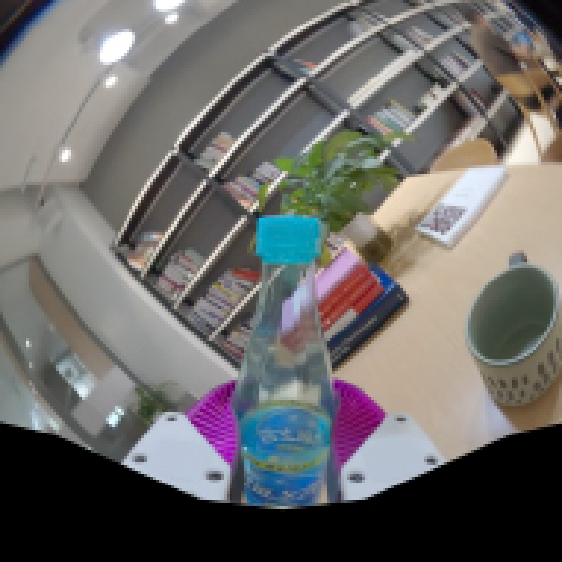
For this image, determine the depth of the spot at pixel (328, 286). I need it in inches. 17.7 inches
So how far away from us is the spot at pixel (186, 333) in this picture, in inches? 83.4 inches
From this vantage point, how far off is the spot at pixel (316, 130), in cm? 182.9 centimeters
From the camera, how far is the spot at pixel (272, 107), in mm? 1537 millimeters
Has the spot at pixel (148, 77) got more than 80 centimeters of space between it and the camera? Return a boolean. true
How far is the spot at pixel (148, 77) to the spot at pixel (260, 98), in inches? 50.3 inches
